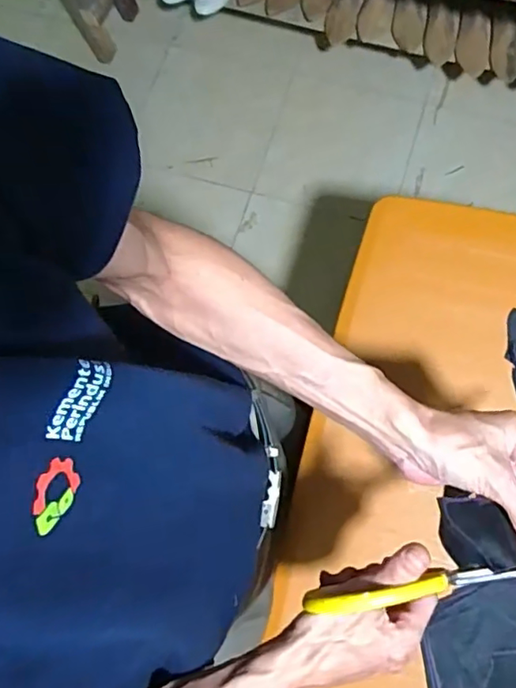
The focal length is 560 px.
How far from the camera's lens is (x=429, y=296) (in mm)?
749

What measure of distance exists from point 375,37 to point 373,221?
85.1cm

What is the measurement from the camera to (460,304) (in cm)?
73.6

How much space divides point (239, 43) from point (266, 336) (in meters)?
1.524

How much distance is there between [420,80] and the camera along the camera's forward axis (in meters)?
1.539

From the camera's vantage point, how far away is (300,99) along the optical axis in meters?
1.598

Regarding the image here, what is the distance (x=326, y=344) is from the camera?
1.362 feet

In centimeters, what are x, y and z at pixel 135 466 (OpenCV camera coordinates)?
(-5.5, 5.6, 29.6)

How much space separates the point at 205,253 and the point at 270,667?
0.291 metres

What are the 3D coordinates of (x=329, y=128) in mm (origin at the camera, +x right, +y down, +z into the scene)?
(234, -655, 1573)

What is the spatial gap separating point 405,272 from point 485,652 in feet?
1.527

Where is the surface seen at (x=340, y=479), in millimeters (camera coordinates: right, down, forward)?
(114, 158, 699)

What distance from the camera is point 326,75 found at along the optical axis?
1.601m

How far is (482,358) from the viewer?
72.8cm

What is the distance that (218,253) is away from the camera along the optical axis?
1.360ft

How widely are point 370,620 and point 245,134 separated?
4.775 ft

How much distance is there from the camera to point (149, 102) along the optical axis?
1.672 m

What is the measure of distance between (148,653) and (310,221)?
1.320 m
